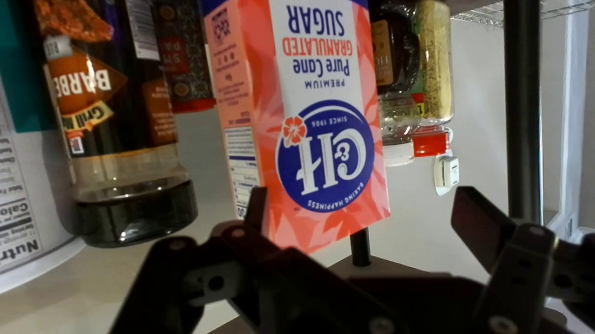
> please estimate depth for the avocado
Not in the image.
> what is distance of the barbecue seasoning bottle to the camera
Roughly 0.151 m.
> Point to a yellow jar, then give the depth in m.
(435, 60), 0.317 m
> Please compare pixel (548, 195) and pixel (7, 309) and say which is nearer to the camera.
Pixel (7, 309).
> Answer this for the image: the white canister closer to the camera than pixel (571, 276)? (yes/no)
No.
